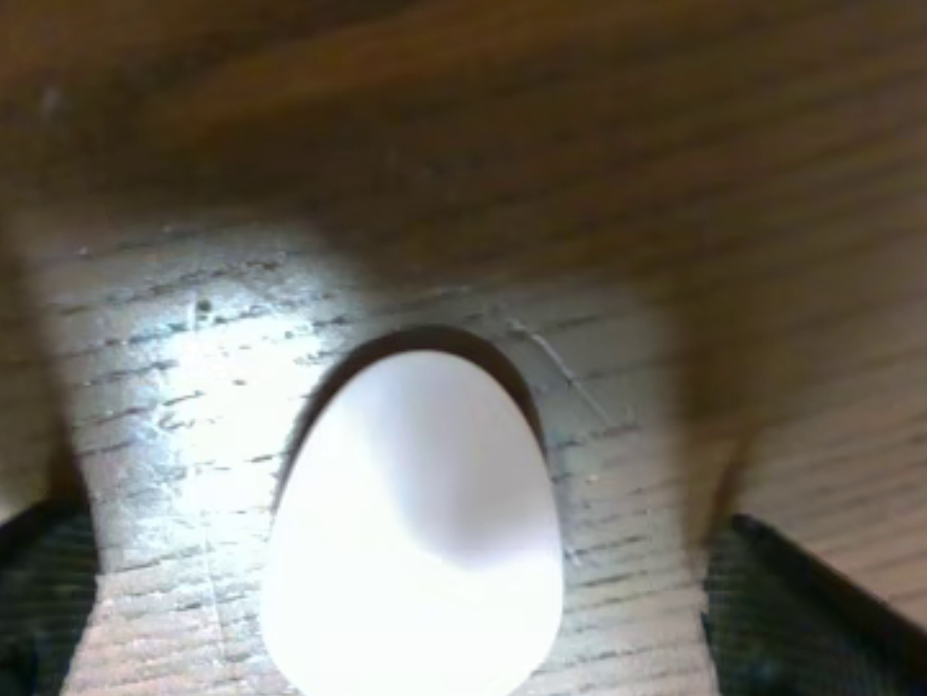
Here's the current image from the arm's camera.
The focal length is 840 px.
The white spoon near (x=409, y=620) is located 5 millimetres from the end effector's fingertips.
